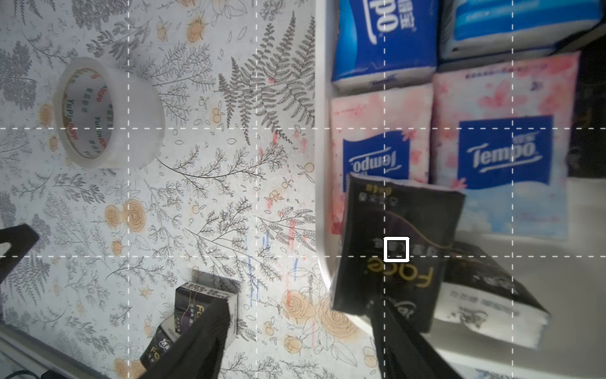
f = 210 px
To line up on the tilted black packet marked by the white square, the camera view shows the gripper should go up.
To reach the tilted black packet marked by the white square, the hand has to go right.
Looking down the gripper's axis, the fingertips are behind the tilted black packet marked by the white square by 0.6 cm.
